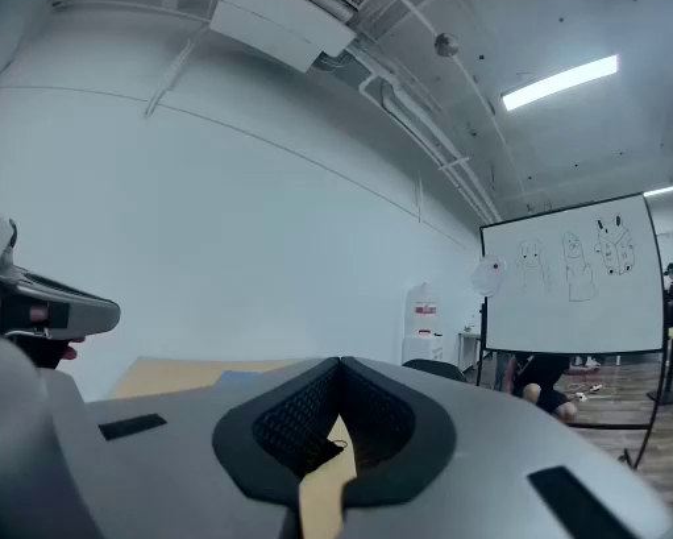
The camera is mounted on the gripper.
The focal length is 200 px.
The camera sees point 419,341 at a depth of 161 cm.
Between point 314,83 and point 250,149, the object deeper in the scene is point 314,83.
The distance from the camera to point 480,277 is 117 cm.
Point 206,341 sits 88 cm from the camera.
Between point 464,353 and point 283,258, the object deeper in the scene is point 464,353.
